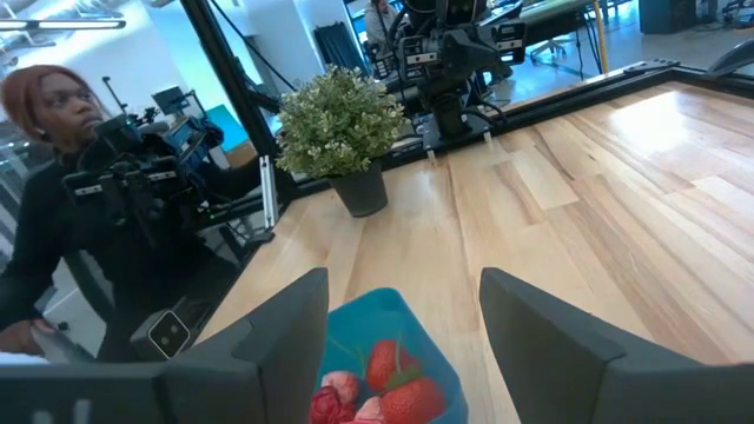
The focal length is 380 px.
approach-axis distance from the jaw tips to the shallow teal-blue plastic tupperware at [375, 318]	15.1 cm
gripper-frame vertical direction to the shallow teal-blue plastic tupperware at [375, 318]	down
